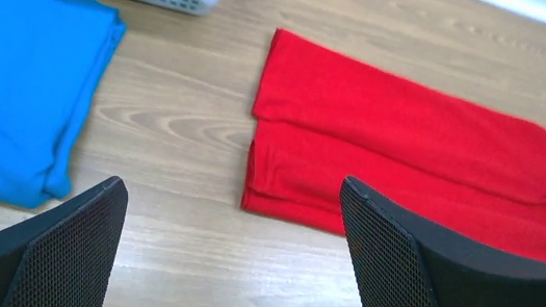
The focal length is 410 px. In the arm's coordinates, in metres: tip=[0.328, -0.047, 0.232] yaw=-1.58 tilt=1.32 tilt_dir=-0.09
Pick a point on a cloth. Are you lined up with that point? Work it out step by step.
Cloth: pixel (13, 52)
Where the gripper would land if lowered straight down: (166, 264)
Offset right in the image ≈ -0.147 m
Offset up in the image ≈ 0.164 m
Image right, in the arm's axes = (cos(yaw), sin(yaw)) = (cos(-1.58), sin(-1.58)) = (-0.009, -1.000)
Image up, in the arm's axes = (-sin(yaw), cos(yaw)) = (1.000, -0.009)
Move = offset right × image right + offset up × image up = -0.147 × (-0.009, -1.000) + 0.164 × (1.000, -0.009) = (0.165, 0.146) m
Goal = tip + move = (0.328, -0.047) + (0.165, 0.146) = (0.493, 0.099) m
Distance to move = √(0.165² + 0.146²) = 0.220 m
Lined up (within 0.02 m)? 0.220 ≥ 0.02, so no
